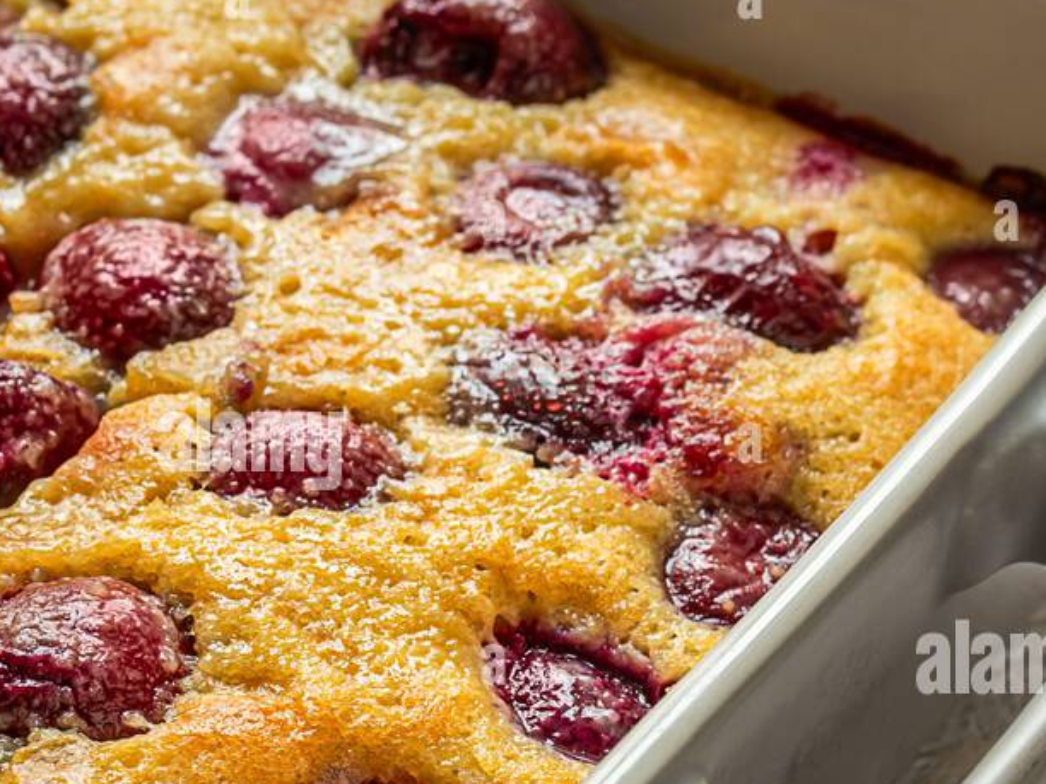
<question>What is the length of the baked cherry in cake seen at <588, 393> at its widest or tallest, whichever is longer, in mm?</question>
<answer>25 millimeters</answer>
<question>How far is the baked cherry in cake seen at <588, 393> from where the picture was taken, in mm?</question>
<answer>342 millimeters</answer>
